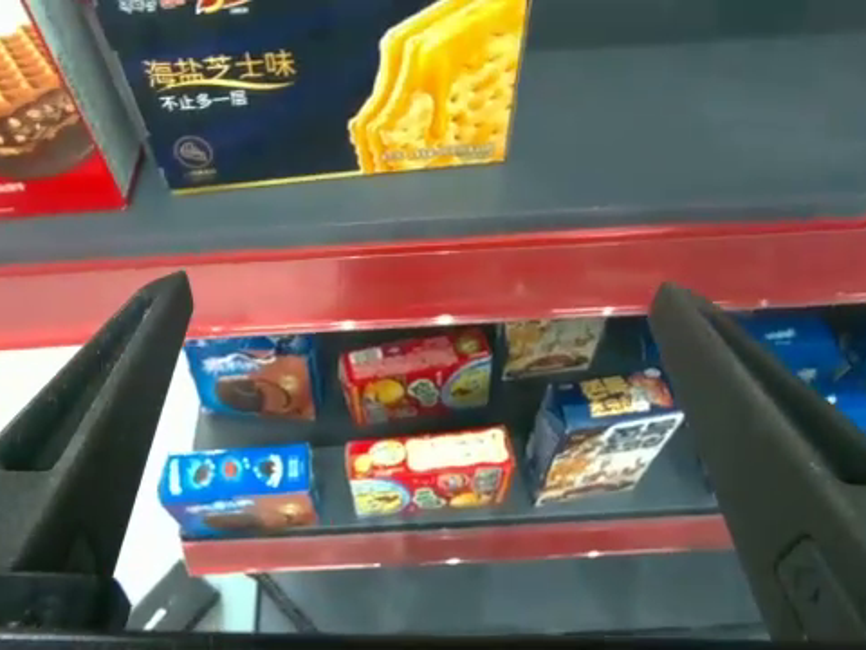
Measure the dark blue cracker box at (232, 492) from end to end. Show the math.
Physical span ≈ 13.2 cm
Opposite edges: (161, 498), (312, 486)
Span in pixels = √((312 − 161)² + (498 − 486)²) = 151 px
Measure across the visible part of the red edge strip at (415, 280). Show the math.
Physical span ≈ 3.6 cm
Opposite edges: (413, 242), (418, 324)
Span in pixels = √((418 − 413)² + (324 − 242)²) = 82 px
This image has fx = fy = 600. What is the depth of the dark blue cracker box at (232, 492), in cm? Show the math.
Depth = focal length × physical span / span in pixels = 600 × 13.2 / 151 = 52.5 cm
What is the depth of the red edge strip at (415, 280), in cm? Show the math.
Depth = focal length × physical span / span in pixels = 600 × 3.6 / 82 = 26.3 cm
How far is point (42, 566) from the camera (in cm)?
7.1
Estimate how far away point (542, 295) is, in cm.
26.3
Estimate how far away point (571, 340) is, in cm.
60.7
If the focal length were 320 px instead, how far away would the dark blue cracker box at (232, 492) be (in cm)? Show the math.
Depth = focal length × physical span / span in pixels = 320 × 13.2 / 151 = 28.0 cm
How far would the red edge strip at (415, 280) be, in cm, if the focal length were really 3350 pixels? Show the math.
Depth = focal length × physical span / span in pixels = 3350 × 3.6 / 82 = 147.1 cm
